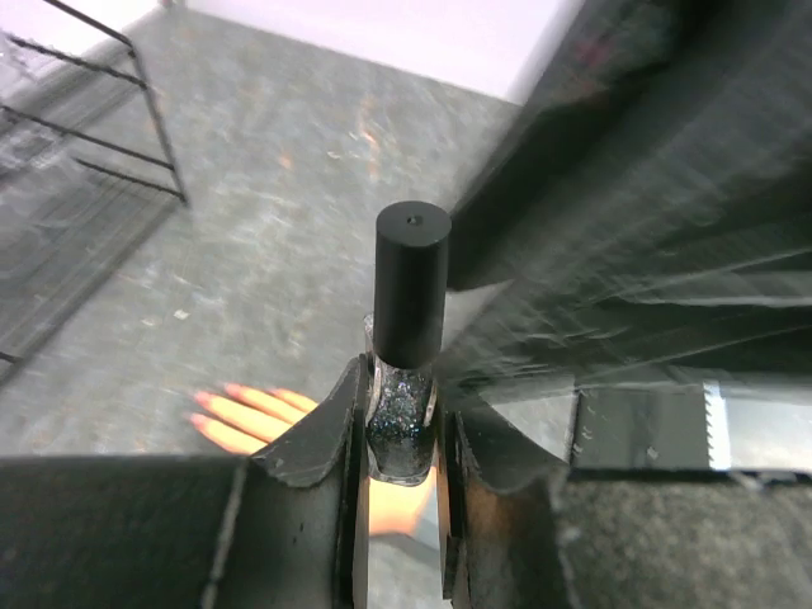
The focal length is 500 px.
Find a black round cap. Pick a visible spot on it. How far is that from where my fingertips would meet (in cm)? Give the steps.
Where the fingertips would meet: pixel (407, 368), depth ≈ 14.9 cm
Black round cap: pixel (412, 227), depth ≈ 9.5 cm
Ahead = object depth − fingertip depth = 9.5 − 14.9 = -5.4 cm
Right of the fingertips ≈ 0.2 cm
Down from the fingertips ≈ -3.4 cm
Total distance = √(ahead² + right² + down²) = √((-5.4)² + 0.2² + (-3.4)²) = 6.4 cm
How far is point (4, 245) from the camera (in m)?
0.450
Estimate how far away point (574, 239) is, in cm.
7.2
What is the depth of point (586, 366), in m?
0.091
